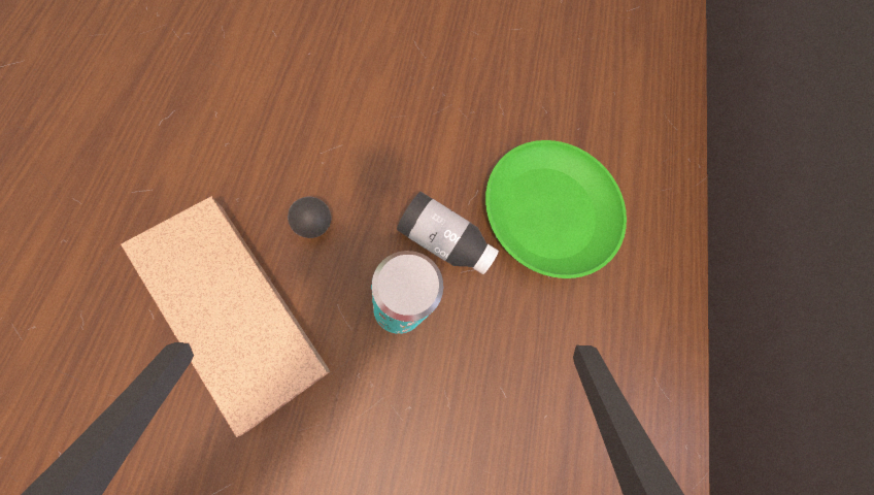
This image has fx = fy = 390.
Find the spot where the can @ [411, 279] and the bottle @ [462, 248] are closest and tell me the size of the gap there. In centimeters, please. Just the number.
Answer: 3.8
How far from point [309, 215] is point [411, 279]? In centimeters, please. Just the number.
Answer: 15.4
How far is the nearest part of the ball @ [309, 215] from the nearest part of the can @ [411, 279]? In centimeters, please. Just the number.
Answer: 8.2
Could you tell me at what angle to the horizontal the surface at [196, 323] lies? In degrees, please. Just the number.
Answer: 0
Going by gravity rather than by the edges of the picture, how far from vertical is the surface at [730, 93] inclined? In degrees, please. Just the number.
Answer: 0
